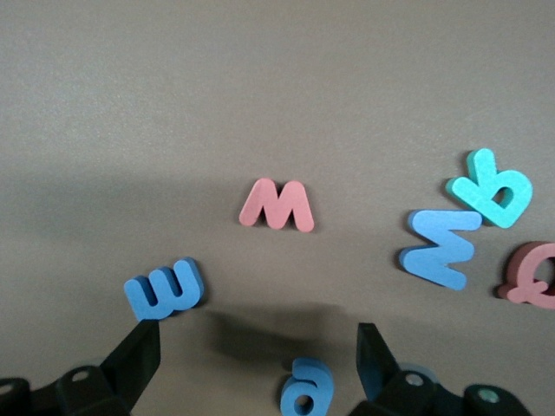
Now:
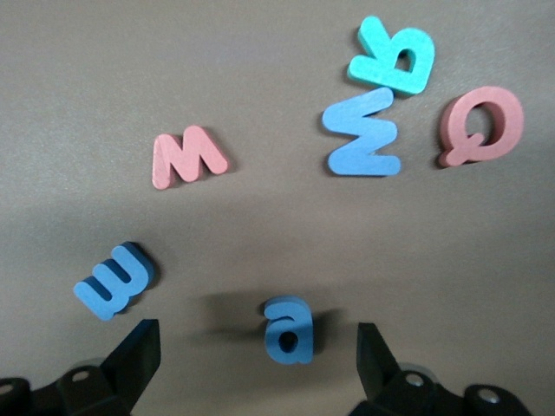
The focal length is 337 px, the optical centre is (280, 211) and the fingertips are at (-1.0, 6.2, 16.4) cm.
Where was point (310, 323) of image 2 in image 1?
[330, 396]
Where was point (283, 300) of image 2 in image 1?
[314, 364]
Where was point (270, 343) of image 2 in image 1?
[286, 399]
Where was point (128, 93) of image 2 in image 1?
[248, 128]
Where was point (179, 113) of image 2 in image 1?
[285, 163]
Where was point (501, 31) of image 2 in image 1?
out of view
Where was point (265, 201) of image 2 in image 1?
[331, 269]
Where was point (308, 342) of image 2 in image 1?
[321, 412]
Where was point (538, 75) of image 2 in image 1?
out of view
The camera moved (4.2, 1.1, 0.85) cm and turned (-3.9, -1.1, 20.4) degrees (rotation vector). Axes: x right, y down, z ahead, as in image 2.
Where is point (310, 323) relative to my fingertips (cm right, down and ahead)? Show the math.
Match in image 1: (330, 396)
Lens distortion: small
Without the rotation = (330, 396) rotated by (3.9, 1.1, -20.4) degrees = (391, 339)
Parallax in x = 391 - 310 = 81 px
Pixels from centre = 391 - 280 = 111 px
Depth = (focal length * move right - pixels from centre * move ahead) / parallax = (337 * 4.2 - 111 * 0.85) / 81 = (1415.4 - 94.35) / 81 = 1321.05 / 81 = 16.3 cm
Right of the camera = (x - centre x) * depth / focal length = (310 - 280) * 16.3 / 337 = 1.5 cm
Down from the camera = (y - centre y) * depth / focal length = (323 - 211) * 16.3 / 337 = 5.4 cm
From the fingertips = (right, down, depth) - fingertips = (1.5, 5.4, 16.3) - (-1.0, 6.2, 16.4) = (2.5, -0.8, -0.1) cm
Between the fingers? maybe
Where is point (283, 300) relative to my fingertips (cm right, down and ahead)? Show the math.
Match in image 1: (314, 364)
Lens distortion: small
Without the rotation = (314, 364) rotated by (3.9, 1.1, -20.4) degrees = (366, 316)
Parallax in x = 366 - 283 = 83 px
Pixels from centre = 366 - 280 = 86 px
Depth = (focal length * move right - pixels from centre * move ahead) / parallax = (337 * 4.2 - 86 * 0.85) / 83 = (1415.4 - 73.1) / 83 = 1342.3 / 83 = 16.2 cm
Right of the camera = (x - centre x) * depth / focal length = (283 - 280) * 16.2 / 337 = 0.1 cm
Down from the camera = (y - centre y) * depth / focal length = (300 - 211) * 16.2 / 337 = 4.3 cm
From the fingertips = (right, down, depth) - fingertips = (0.1, 4.3, 16.2) - (-1.0, 6.2, 16.4) = (1.1, -1.9, -0.2) cm
Between the fingers? no
